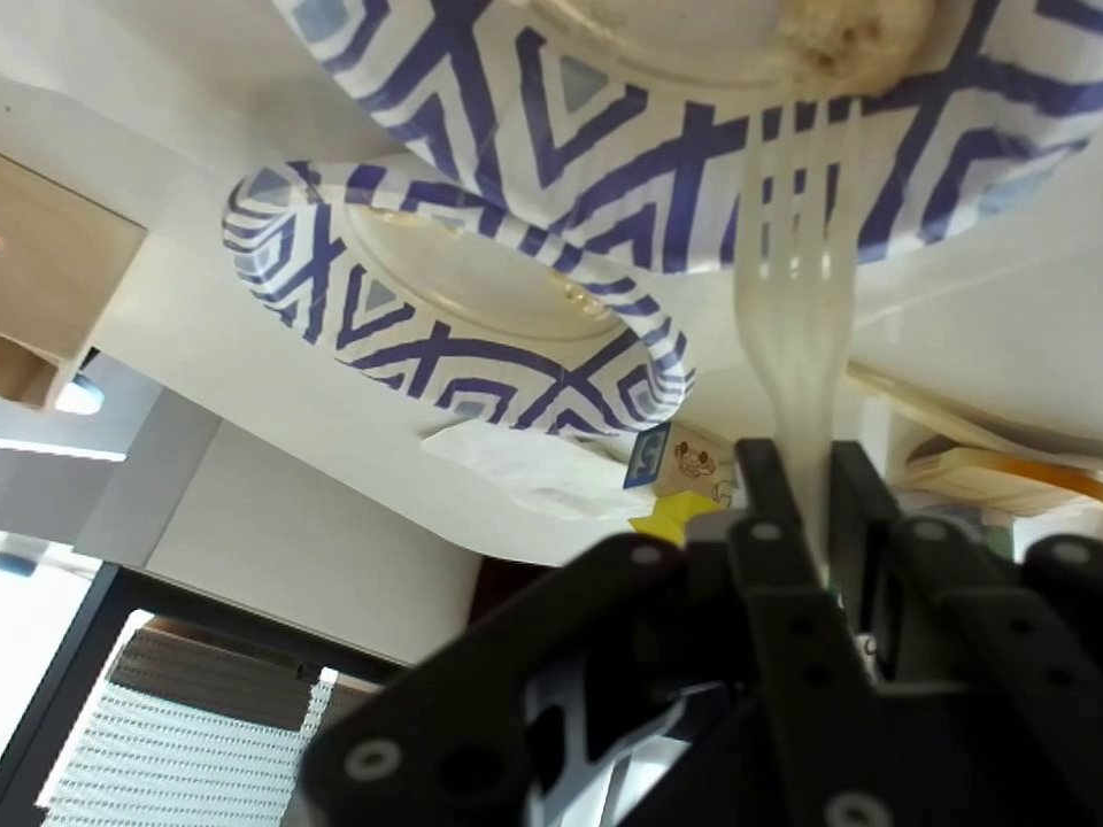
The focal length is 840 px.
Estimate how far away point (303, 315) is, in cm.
29.3
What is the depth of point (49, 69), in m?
0.252
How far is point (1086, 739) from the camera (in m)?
0.077
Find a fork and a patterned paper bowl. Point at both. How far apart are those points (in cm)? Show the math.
Fork: at (793, 245), depth ≈ 17.8 cm
Patterned paper bowl: at (394, 268), depth ≈ 30.7 cm
Gap in the image plane ≈ 12.3 cm
Depth gap = 30.7 − 17.8 = 12.9 cm
Straight-line distance = √(gap in the image plane² + depth gap²) = √(12.3² + 12.9²) = 17.8 cm
